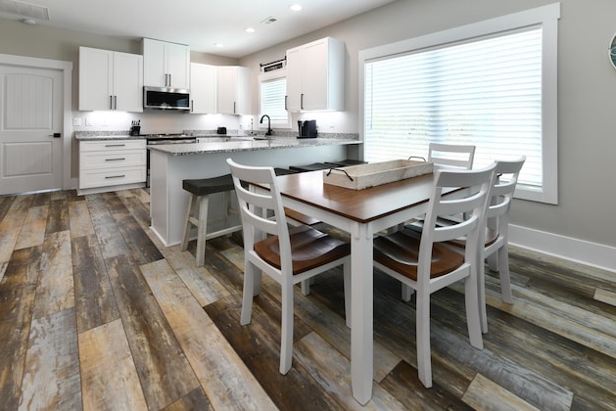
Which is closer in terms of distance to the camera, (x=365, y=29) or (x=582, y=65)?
(x=582, y=65)

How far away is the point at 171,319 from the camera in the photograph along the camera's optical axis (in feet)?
5.83

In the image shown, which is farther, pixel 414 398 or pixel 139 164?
pixel 139 164

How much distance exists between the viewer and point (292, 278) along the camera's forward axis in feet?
4.50

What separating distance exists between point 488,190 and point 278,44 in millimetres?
5122

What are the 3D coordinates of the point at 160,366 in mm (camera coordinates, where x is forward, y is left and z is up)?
(1417, 660, -719)

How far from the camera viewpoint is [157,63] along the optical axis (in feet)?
17.8

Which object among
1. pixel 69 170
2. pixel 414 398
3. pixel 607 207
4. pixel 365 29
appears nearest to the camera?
pixel 414 398

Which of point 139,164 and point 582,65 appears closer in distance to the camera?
point 582,65

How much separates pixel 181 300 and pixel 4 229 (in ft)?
8.66

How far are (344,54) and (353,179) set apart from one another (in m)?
3.31

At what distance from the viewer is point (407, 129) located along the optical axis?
3.79m

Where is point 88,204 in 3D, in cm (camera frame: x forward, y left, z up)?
(433, 299, 2)

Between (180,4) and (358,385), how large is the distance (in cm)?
449

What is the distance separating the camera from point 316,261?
146cm

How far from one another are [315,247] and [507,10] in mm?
2854

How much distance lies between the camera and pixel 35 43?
472cm

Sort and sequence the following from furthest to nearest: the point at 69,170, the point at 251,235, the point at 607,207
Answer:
1. the point at 69,170
2. the point at 607,207
3. the point at 251,235

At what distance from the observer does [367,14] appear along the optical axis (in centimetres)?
401

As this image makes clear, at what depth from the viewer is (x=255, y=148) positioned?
292 cm

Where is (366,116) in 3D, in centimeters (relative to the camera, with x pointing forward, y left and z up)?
(421, -78, 117)

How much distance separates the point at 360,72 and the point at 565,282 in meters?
3.17

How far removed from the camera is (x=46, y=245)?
2.84m
